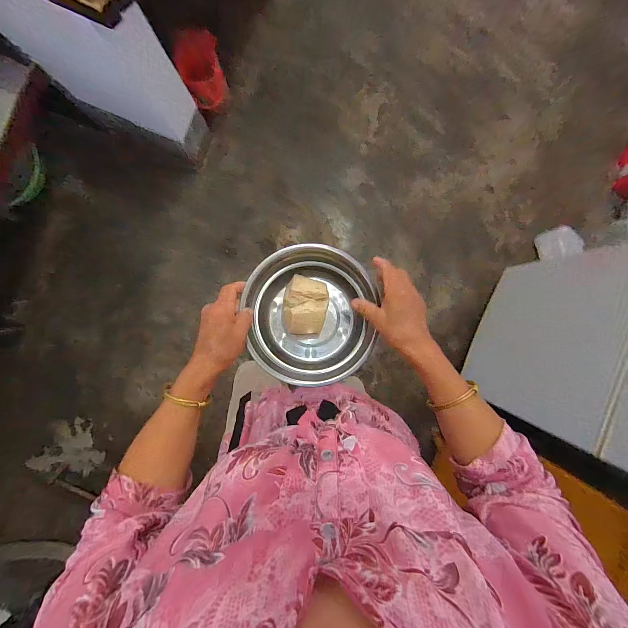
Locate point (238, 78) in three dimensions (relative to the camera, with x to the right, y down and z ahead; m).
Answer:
(-0.314, -0.980, 1.231)

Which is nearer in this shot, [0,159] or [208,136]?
[0,159]

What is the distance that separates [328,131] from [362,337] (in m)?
1.142

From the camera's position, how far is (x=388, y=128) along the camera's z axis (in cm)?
128.0

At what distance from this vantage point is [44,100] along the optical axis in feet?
3.241

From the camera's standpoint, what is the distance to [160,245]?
51.09 inches

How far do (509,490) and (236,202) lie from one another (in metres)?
1.265

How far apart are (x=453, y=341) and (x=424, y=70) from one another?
1.145 meters

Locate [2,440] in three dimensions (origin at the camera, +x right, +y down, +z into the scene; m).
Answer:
(-1.283, 0.519, 1.221)

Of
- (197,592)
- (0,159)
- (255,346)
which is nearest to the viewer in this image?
(197,592)

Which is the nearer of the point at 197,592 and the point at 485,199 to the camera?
the point at 197,592

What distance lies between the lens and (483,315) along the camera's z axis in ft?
3.892

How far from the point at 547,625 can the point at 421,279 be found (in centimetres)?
122.1

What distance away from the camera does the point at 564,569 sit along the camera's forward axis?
214mm

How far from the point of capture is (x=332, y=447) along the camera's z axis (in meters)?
0.295

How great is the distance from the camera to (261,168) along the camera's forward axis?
1.274 metres

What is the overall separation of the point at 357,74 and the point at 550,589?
1549mm

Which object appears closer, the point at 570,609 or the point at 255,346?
the point at 570,609

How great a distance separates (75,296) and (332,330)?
1321 millimetres

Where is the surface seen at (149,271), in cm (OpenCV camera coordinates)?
(-72.7, -18.6, 131.1)

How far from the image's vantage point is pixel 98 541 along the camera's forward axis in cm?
26.9

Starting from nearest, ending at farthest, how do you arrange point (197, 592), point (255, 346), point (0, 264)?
point (197, 592), point (255, 346), point (0, 264)

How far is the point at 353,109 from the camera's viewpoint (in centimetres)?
123.7
